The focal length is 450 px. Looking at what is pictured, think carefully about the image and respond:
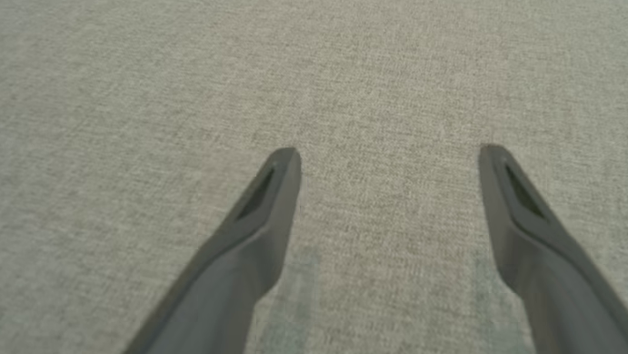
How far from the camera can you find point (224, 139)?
0.159 m

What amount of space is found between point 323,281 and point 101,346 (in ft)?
0.177

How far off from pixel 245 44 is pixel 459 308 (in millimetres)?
146

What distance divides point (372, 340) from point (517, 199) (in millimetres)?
50

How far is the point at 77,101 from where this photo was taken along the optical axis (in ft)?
0.585

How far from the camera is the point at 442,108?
0.165 m

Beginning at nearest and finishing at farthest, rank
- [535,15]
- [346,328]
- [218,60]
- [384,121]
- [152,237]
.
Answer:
1. [346,328]
2. [152,237]
3. [384,121]
4. [218,60]
5. [535,15]

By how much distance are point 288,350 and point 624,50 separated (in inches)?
7.93

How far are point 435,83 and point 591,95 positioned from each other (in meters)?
0.064

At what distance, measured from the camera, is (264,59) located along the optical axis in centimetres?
19.2

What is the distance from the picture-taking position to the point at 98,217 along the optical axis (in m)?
0.140

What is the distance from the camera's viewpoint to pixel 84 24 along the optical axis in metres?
0.223

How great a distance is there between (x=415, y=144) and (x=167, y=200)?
0.081 m

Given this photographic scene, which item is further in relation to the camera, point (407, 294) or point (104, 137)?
point (104, 137)

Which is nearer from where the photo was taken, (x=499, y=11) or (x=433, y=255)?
(x=433, y=255)

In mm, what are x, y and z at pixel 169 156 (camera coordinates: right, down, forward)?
(-47, -7, 155)

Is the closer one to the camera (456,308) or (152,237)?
(456,308)

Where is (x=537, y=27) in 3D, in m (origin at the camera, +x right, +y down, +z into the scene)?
(0.114, -0.075, 0.209)

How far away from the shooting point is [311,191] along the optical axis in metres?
0.141

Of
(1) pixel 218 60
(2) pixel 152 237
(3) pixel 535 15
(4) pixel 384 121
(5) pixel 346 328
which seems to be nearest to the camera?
(5) pixel 346 328

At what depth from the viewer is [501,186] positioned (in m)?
0.088

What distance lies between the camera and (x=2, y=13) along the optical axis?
0.238 metres

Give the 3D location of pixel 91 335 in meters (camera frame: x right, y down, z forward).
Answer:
(-0.053, 0.037, 0.118)
